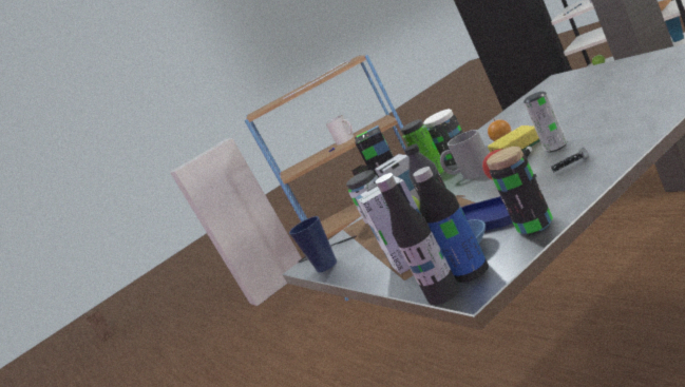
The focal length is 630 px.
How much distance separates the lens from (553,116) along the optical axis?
1400 millimetres

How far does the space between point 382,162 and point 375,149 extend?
0.134ft

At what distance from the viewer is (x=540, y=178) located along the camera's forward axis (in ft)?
4.323

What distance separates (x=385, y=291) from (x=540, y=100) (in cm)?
56.7

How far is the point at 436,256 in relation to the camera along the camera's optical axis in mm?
1023

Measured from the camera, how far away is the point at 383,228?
120.2 centimetres

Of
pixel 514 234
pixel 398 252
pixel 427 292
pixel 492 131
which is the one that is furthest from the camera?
pixel 492 131

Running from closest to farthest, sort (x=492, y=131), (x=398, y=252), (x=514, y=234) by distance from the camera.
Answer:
(x=514, y=234)
(x=398, y=252)
(x=492, y=131)

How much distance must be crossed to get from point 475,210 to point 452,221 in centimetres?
31.0

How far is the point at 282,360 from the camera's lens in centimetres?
269.8

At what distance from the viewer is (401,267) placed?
122.2 cm

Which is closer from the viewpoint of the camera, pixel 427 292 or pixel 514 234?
pixel 427 292

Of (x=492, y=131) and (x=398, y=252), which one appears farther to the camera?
(x=492, y=131)

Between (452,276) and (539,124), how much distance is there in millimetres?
535

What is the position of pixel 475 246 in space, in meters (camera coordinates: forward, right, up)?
(1.057, 0.226, -0.090)

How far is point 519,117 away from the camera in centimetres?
180.6

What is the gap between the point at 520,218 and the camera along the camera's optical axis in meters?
1.098

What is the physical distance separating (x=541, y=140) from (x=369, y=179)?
41.6cm

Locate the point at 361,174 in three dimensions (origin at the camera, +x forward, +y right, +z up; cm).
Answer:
(159.1, 4.9, 4.8)

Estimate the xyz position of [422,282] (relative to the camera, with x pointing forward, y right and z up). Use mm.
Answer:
(1037, 134, -147)

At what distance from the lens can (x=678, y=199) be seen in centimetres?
230.0

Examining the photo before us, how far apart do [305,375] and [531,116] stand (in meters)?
1.503
